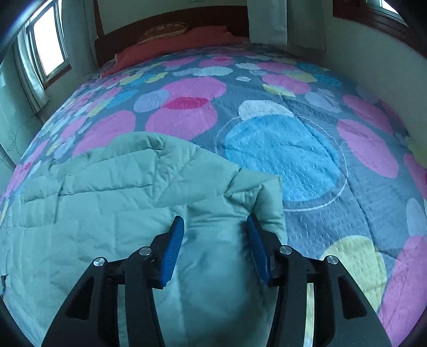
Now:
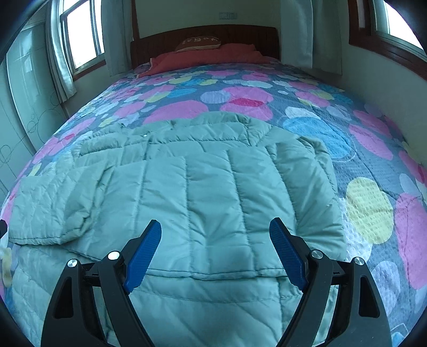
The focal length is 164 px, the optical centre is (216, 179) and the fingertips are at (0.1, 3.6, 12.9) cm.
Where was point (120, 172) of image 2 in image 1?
[37, 239]
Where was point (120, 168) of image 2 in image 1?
[37, 233]
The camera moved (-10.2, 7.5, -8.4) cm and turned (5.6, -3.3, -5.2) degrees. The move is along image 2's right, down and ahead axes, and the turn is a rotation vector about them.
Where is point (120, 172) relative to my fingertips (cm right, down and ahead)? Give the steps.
Same point in image 1: (37, 239)
Lens distortion: too large to triangulate
Depth by eye ≈ 18.6 cm
Right of the camera ≈ -12.3 cm
Down from the camera ≈ -0.9 cm
Offset = (right, down, depth) − fingertips = (-12.3, -0.9, 18.6) − (0.1, 3.6, 12.9) = (-12.4, -4.5, 5.7) cm
Between the fingers? no
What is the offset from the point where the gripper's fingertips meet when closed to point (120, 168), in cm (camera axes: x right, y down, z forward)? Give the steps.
Same point in image 1: (37, 233)
Lens distortion: too large to triangulate
Depth by eye ≈ 19.3 cm
Right of the camera ≈ -12.8 cm
Down from the camera ≈ -1.4 cm
Offset = (right, down, depth) − fingertips = (-12.8, -1.4, 19.3) − (0.1, 3.6, 12.9) = (-12.9, -5.0, 6.4) cm
Between the fingers? no
